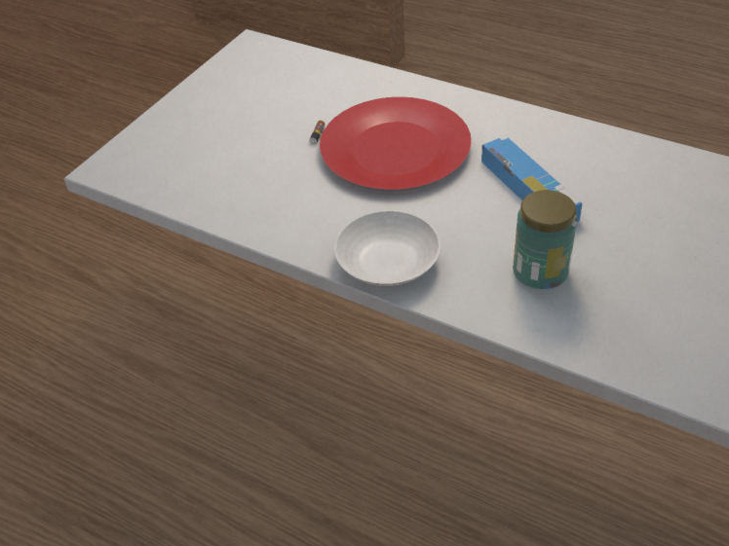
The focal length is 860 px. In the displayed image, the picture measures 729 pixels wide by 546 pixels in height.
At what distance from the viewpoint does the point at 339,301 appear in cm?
235.9

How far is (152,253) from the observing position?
2.535 metres

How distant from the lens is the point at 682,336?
3.714ft

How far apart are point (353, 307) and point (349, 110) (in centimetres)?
92.1

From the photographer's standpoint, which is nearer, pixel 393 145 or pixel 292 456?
pixel 393 145

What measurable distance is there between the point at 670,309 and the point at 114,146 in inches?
37.30

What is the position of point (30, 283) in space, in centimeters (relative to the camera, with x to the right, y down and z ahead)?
(-95.6, 3.1, 247.7)

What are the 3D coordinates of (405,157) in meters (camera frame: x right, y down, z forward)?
(0.068, -0.191, 1.423)

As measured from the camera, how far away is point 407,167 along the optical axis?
1403mm

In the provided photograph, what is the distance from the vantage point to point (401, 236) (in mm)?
1286

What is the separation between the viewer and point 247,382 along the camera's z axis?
2181 millimetres

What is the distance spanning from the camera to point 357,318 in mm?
2311

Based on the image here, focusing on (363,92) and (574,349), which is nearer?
(574,349)

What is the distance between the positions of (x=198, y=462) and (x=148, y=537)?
0.205 m

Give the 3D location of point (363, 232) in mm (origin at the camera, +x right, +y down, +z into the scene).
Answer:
(-2, -61, 1285)

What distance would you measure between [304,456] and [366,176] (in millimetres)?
877

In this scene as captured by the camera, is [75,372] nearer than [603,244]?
No

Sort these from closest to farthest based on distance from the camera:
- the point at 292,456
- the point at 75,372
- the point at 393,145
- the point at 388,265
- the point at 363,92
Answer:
1. the point at 388,265
2. the point at 393,145
3. the point at 363,92
4. the point at 292,456
5. the point at 75,372

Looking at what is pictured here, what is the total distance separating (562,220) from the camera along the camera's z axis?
3.674 ft

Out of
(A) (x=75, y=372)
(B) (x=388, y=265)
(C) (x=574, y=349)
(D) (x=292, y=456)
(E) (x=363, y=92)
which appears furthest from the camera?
(A) (x=75, y=372)

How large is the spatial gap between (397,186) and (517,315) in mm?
307

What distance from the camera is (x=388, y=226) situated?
1.292m

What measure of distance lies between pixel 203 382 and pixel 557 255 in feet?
4.171
